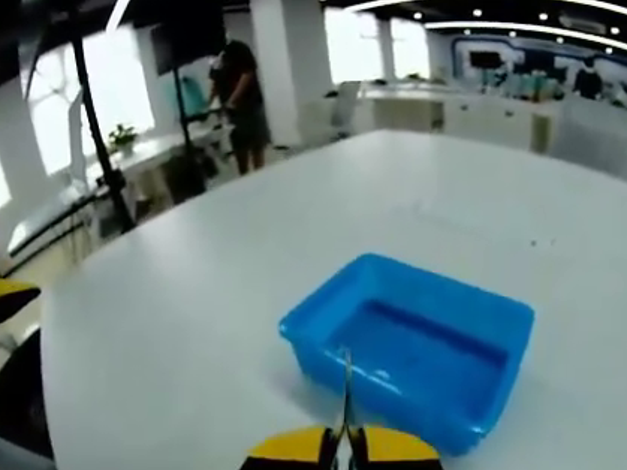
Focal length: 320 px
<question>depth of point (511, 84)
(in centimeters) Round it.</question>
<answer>347 cm</answer>
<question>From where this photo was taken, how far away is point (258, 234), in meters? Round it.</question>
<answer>0.50 m</answer>
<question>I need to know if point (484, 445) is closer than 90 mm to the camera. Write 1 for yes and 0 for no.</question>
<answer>0</answer>
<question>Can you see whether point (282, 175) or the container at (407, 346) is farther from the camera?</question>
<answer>point (282, 175)</answer>
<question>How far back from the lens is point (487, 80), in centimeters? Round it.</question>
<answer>361 cm</answer>
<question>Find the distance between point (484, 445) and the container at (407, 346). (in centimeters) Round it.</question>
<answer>11 cm</answer>
